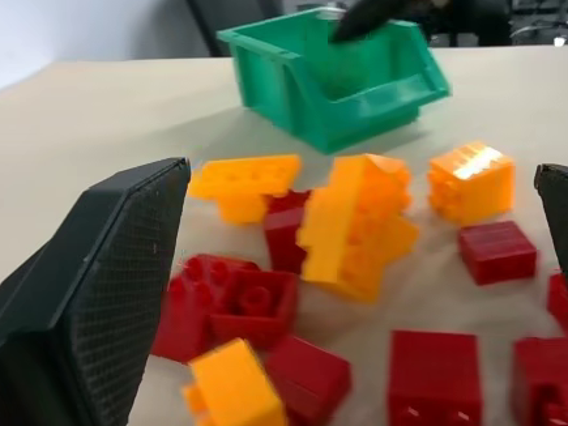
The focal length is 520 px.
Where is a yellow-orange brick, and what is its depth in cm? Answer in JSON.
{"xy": [472, 178], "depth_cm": 31.2}
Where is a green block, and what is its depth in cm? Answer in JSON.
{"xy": [370, 93], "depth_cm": 45.6}
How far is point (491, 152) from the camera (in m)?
0.337
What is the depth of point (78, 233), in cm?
6.7
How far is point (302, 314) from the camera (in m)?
0.268
